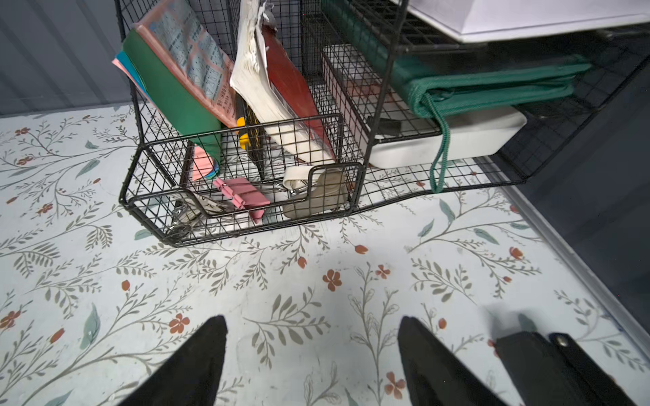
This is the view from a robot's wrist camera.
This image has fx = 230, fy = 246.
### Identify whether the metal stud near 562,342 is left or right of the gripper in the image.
Right.

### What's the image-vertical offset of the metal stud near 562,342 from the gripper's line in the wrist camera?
Down 62 millimeters.

